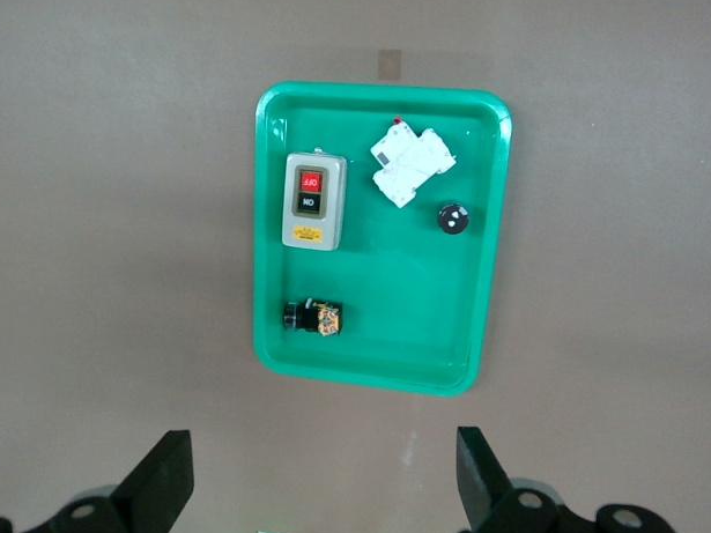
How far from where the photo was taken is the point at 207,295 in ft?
1.858

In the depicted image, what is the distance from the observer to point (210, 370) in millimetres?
593

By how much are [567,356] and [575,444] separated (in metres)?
0.116

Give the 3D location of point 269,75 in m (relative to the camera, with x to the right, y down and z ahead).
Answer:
(-0.094, -0.209, 0.489)

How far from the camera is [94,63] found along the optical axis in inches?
20.40

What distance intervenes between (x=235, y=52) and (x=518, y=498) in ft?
1.677

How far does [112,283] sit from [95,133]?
0.190 meters

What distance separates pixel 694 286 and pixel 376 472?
17.04 inches

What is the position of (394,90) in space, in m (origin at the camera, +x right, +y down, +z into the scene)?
(0.040, -0.178, 0.453)

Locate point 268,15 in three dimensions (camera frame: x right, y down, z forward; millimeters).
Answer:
(-93, -268, 475)

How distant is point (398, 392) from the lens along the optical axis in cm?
55.6

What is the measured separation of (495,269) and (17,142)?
605 millimetres

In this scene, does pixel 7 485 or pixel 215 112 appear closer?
pixel 215 112

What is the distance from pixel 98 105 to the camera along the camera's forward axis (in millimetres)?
530

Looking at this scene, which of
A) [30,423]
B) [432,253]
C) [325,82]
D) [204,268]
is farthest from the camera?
[30,423]

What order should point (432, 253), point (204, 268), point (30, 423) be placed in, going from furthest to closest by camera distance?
point (30, 423) > point (204, 268) > point (432, 253)

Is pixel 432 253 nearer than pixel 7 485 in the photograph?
Yes

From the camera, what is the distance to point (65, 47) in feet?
1.703

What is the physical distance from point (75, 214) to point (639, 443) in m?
0.747

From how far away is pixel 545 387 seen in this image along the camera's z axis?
1.720 ft

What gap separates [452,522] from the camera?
0.589m

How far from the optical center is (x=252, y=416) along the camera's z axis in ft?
1.968

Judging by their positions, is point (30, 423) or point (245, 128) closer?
point (245, 128)
